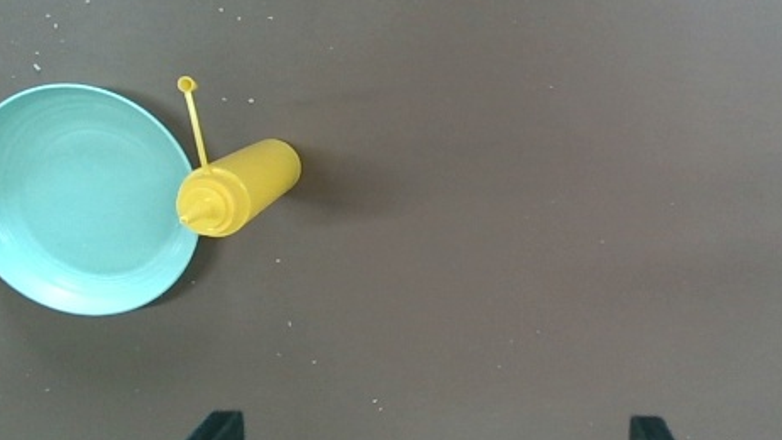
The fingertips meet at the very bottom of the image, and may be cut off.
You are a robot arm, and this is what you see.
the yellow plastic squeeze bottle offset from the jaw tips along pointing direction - 26.1 centimetres.
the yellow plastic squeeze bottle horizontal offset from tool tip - Left 15.5 centimetres.
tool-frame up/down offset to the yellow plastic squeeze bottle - Up 2.9 centimetres.
